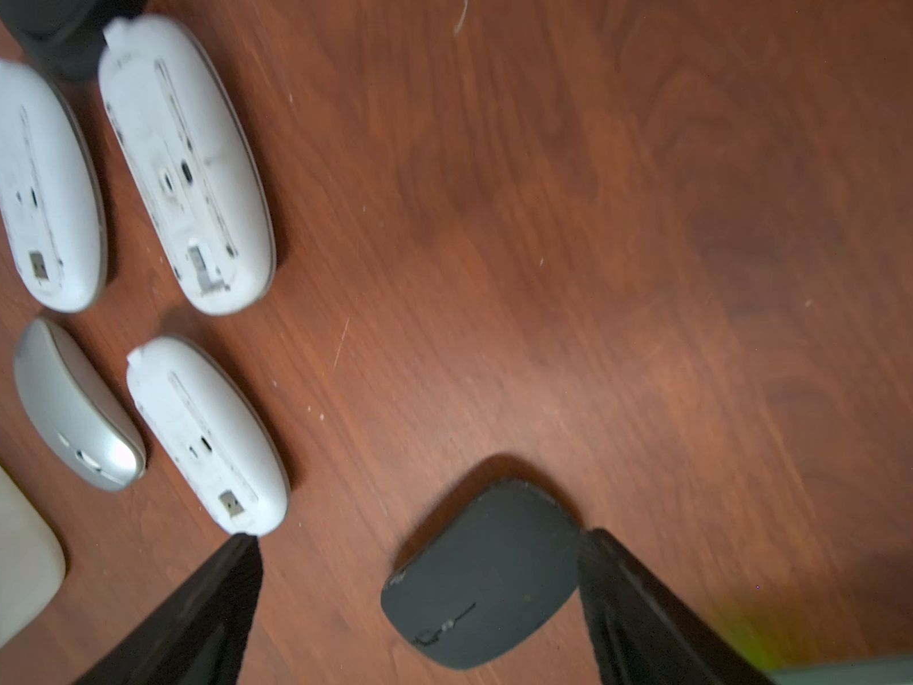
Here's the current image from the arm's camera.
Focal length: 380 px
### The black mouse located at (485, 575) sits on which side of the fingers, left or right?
right

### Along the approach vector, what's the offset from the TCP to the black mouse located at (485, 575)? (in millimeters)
55

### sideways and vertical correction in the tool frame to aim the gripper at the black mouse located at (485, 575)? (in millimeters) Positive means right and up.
(30, -90)

